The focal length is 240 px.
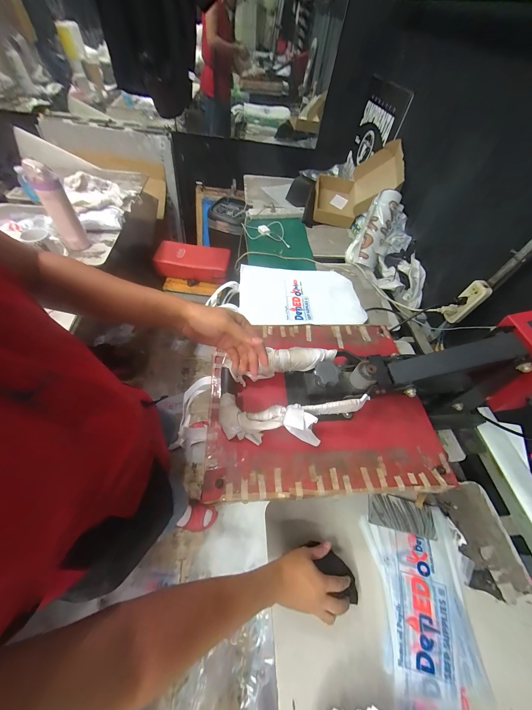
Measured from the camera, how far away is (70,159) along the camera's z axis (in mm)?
1250

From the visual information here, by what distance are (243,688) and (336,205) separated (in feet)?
7.102

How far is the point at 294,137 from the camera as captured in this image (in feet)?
6.285

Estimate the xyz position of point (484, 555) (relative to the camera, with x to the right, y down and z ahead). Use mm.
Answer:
(476, 439, 524)

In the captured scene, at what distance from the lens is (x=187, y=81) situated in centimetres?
131.5

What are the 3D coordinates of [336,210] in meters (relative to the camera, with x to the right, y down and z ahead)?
(0.380, -0.779, 1.299)

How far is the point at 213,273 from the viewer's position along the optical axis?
1.327m

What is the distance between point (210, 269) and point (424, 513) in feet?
4.344

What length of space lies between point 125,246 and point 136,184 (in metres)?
0.715

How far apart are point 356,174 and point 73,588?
71.94 inches

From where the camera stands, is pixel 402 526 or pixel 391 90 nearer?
pixel 402 526

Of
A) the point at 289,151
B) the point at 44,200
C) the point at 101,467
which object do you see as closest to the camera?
the point at 101,467

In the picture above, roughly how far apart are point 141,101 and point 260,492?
272.4 cm

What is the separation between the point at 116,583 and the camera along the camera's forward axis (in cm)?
35.8

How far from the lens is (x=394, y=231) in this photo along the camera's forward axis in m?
1.069

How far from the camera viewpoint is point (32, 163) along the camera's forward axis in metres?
0.729

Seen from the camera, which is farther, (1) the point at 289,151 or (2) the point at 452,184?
(1) the point at 289,151

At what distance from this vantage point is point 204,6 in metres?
1.099

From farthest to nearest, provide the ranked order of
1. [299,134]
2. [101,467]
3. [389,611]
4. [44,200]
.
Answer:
[299,134]
[44,200]
[389,611]
[101,467]

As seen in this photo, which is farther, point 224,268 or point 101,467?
point 224,268

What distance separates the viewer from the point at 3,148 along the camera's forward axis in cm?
141.4

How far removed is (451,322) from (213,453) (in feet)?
2.768

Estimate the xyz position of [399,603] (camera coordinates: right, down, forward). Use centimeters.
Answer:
(25.3, 46.8, 45.2)
